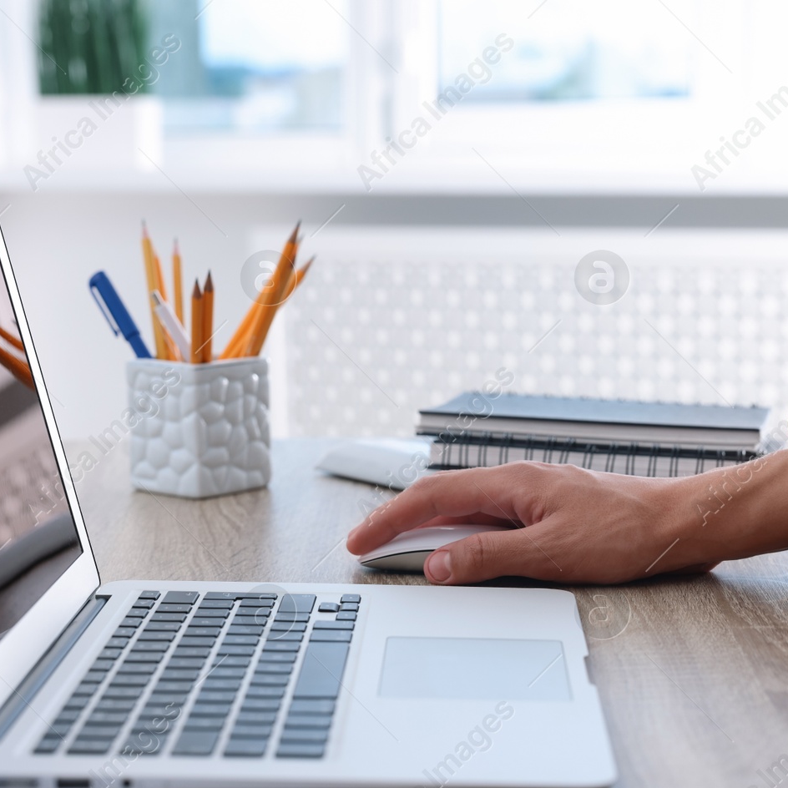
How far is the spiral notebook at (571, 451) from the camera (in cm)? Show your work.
Opposite edges: (431, 445), (756, 458)
Physical size across the view ≈ 26.5 cm
Size in pixels = √((756 - 431)² + (458 - 445)²) = 325 px
Focal length ≈ 1150 px
Depth = focal length · physical size / size in pixels = 1150 · 26.5 / 325 = 93.8 cm
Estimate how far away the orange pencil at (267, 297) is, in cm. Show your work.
Opposite edges: (299, 226), (218, 360)
Physical size across the view ≈ 13.7 cm
Size in pixels = √((299 - 218)² + (360 - 226)²) = 157 px
Depth = focal length · physical size / size in pixels = 1150 · 13.7 / 157 = 100.4 cm
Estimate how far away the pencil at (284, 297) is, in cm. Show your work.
Opposite edges: (313, 255), (252, 356)
Physical size across the view ≈ 10.5 cm
Size in pixels = √((313 - 252)² + (356 - 255)²) = 118 px
Depth = focal length · physical size / size in pixels = 1150 · 10.5 / 118 = 102.3 cm
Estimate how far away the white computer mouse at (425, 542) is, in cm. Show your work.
Opposite edges: (359, 561), (497, 527)
Physical size across the view ≈ 9.7 cm
Size in pixels = √((497 - 359)² + (561 - 527)²) = 142 px
Depth = focal length · physical size / size in pixels = 1150 · 9.7 / 142 = 78.6 cm
